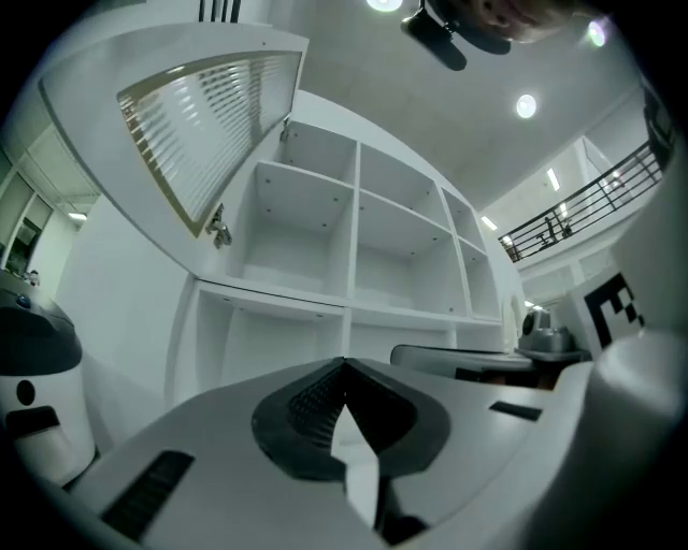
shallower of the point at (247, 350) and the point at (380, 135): The point at (247, 350).
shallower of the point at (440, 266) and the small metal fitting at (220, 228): The small metal fitting at (220, 228).
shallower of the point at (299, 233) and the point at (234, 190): The point at (234, 190).
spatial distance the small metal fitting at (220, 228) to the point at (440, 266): 653 millimeters.
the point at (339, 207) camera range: 469 millimeters.
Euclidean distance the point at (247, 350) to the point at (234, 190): 405 millimeters.
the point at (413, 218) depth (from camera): 476 millimeters.
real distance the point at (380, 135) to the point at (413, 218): 1336 millimeters.
